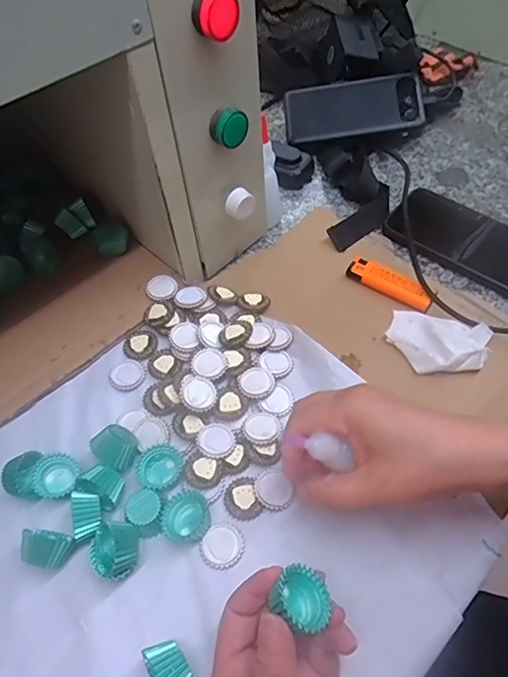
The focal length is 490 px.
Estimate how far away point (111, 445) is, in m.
0.339
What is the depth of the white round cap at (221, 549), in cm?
32.3
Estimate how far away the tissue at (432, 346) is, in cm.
40.0
